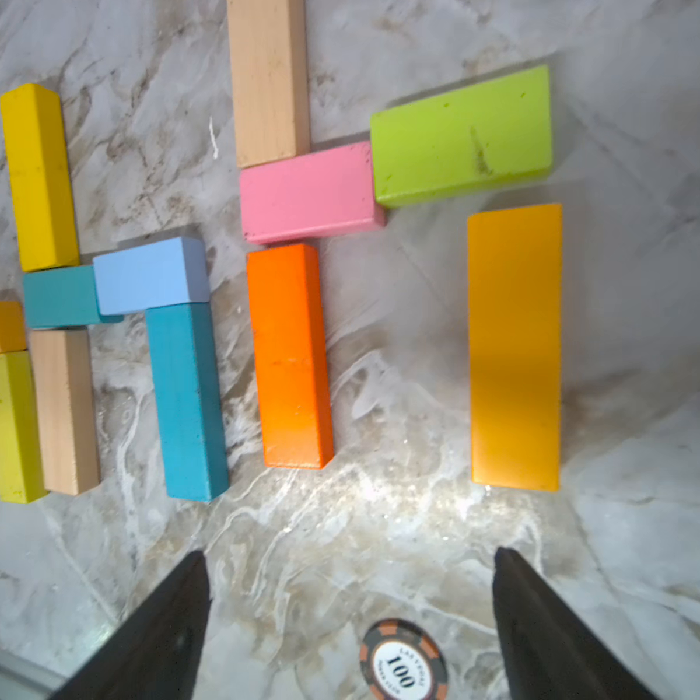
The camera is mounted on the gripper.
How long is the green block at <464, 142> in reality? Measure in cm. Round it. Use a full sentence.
End to end, the green block at <464, 142> spans about 6 centimetres.
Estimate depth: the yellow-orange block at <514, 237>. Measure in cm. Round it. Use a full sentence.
The camera is separated from the yellow-orange block at <514, 237> by 13 centimetres.
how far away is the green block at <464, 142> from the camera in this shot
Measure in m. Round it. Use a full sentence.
The depth of the green block at <464, 142> is 0.14 metres.
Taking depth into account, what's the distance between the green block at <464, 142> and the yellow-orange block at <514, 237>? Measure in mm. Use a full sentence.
The real-world distance between the green block at <464, 142> and the yellow-orange block at <514, 237> is approximately 36 millimetres.
